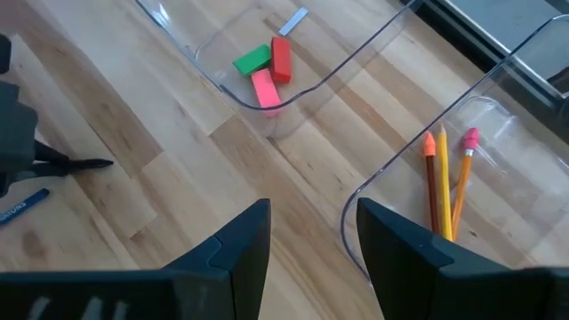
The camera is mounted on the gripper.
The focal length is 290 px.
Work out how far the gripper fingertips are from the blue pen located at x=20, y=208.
13.1in
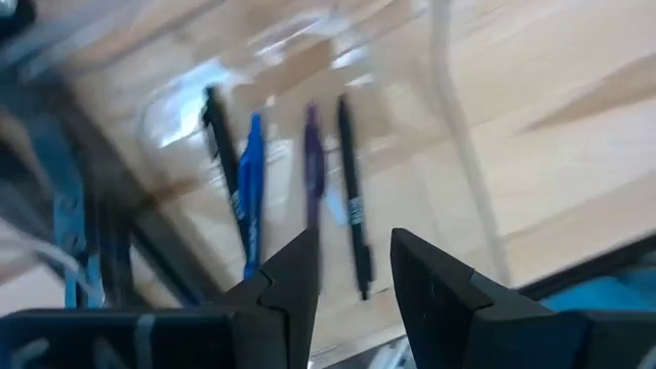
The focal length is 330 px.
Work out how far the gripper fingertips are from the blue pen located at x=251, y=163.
4.7in
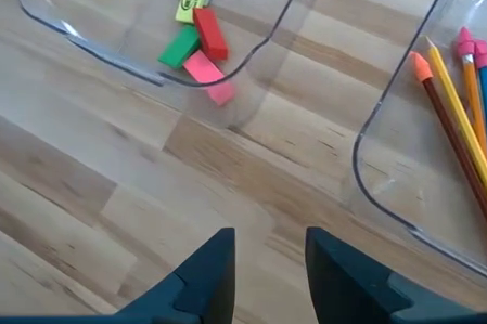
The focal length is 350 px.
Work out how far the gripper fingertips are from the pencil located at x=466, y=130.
9.5in
